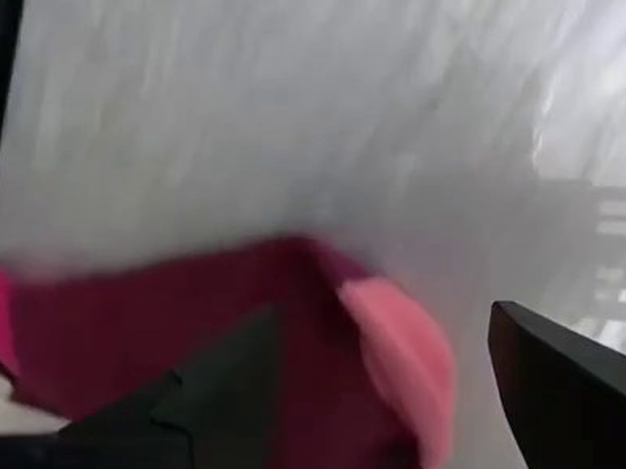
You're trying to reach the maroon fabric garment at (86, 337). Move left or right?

Left.

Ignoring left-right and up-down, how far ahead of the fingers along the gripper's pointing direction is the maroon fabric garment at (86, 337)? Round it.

About 4 cm.

